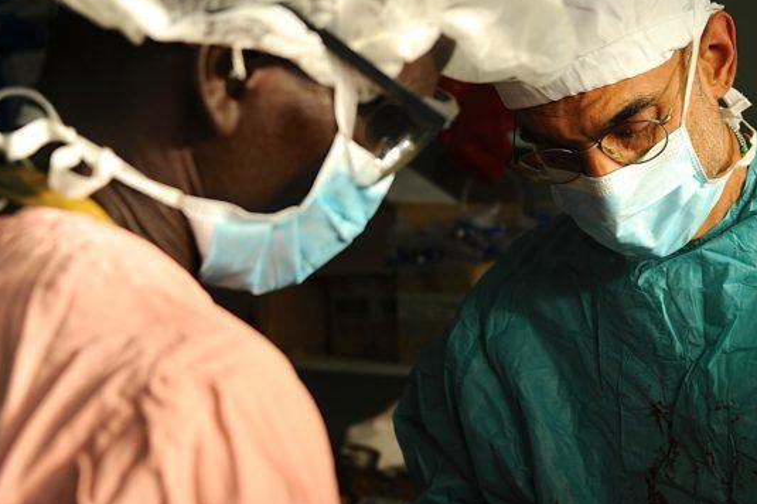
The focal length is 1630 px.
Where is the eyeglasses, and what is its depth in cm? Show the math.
Position in the image: (391, 106)
Endpoints: (287, 6), (426, 145)
Apparent size = √((426 - 287)² + (145 - 6)²) = 197 px
Actual size ≈ 11.7 cm
Distance = focal length × actual size / apparent size = 1630 × 11.7 / 197 = 96.8 cm
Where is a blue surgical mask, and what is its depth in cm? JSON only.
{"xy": [222, 221], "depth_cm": 92.7}
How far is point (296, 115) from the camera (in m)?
0.930
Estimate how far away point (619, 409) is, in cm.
129.3
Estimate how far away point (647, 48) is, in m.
1.222
